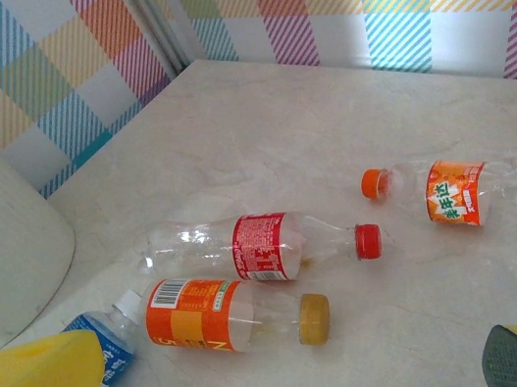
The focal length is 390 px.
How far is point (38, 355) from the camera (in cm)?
7.6
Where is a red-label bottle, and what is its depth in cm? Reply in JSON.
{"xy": [262, 246], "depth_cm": 33.5}
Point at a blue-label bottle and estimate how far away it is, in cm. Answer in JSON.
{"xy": [110, 349], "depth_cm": 33.1}
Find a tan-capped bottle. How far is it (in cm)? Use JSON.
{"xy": [213, 317], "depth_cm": 30.6}
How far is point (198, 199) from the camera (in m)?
0.489
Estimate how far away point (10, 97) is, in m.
0.585
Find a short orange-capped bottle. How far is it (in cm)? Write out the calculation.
Location: (453, 190)
Opposite edges: (453, 161), (453, 222)
Span in the image = 222 - 161 = 61 px
Actual span ~ 5.3 cm
Distance = focal length * actual span / span in the image = 390 * 5.3 / 61 = 33.9 cm
